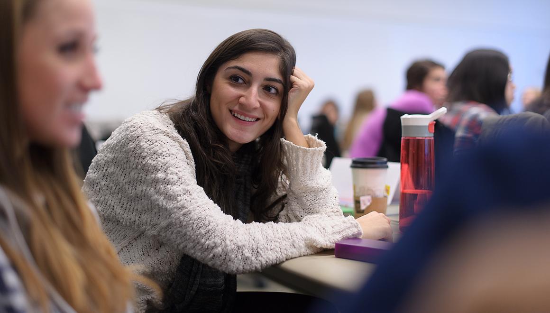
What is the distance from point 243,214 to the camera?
4.94 feet

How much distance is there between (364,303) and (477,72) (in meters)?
2.55

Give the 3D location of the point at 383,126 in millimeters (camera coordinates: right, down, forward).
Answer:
(690, -191, 3293)

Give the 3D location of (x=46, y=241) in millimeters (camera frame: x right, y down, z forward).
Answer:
(-281, 105, 639)

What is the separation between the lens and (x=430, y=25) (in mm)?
7828

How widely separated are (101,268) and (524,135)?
0.56 m

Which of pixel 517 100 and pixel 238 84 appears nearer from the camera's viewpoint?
pixel 238 84

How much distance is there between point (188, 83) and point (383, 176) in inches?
200

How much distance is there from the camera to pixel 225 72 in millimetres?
1495

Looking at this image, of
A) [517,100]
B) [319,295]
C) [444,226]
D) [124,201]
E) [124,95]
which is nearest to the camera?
[444,226]

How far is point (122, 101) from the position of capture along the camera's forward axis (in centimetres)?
616

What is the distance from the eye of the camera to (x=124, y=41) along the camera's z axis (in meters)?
6.15

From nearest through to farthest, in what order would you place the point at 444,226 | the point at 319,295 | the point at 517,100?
the point at 444,226
the point at 319,295
the point at 517,100

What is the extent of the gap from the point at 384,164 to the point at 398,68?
634 cm

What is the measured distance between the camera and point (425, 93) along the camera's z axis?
12.5 ft

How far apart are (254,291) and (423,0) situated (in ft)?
23.1

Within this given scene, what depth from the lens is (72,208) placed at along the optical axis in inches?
27.8

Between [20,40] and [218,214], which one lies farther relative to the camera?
[218,214]

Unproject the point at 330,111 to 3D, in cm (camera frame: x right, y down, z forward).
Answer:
(72, -59, 681)

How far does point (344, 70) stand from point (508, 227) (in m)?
7.13

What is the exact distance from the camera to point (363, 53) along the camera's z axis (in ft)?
24.5

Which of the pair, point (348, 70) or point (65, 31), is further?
point (348, 70)

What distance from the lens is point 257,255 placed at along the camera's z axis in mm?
1194
